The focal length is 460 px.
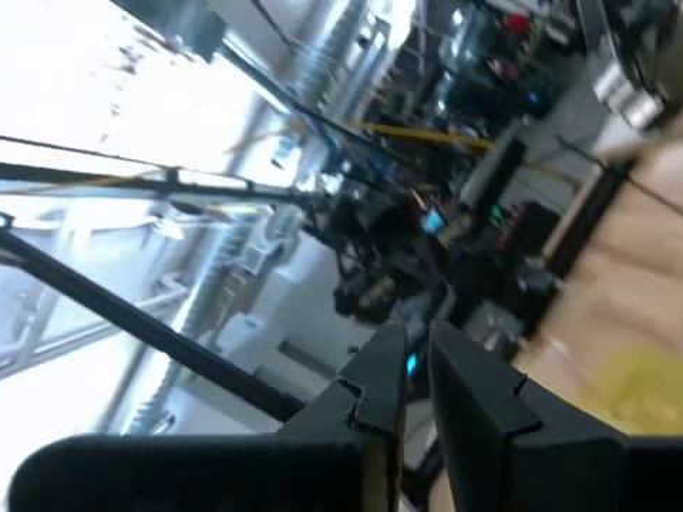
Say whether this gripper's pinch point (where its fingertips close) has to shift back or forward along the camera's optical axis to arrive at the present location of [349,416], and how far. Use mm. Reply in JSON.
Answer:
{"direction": "back", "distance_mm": 46}

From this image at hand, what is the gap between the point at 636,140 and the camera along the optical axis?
0.31 m

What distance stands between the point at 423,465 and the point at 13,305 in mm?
3157

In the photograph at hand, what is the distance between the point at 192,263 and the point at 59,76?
2.17 m

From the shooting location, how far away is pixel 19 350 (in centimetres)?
311.9

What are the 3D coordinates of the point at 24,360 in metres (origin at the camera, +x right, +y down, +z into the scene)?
(-2.068, 0.688, 3.174)

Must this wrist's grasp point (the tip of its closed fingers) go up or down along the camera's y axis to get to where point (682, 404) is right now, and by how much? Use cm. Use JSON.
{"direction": "down", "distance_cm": 10.1}

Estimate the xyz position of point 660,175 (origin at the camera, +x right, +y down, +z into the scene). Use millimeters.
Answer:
(427, -108, 577)

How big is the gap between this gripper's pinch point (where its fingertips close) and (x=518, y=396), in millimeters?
42

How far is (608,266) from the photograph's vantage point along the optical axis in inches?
23.20

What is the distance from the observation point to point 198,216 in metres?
4.29

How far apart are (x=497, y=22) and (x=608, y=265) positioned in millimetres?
4643

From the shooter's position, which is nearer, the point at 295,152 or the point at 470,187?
the point at 470,187

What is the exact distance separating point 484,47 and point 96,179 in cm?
384.4

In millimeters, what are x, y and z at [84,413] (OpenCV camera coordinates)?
(-2102, 1296, 3939)

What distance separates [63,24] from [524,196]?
2.91 m

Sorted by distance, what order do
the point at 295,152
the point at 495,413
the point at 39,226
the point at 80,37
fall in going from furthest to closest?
the point at 295,152
the point at 39,226
the point at 80,37
the point at 495,413

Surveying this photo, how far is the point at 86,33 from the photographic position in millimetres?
2454

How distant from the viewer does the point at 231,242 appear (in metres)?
4.46

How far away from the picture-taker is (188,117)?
11.200 feet

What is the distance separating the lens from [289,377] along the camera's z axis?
15.527 ft

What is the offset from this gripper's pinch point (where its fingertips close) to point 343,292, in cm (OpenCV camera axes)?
(-1.5, 2.6, 46.5)

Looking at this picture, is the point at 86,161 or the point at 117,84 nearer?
the point at 86,161

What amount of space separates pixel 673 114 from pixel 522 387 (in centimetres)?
29.0

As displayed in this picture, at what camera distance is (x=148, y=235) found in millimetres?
3932

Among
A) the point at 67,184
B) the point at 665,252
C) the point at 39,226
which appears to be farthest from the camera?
the point at 39,226

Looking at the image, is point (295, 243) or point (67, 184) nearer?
point (67, 184)
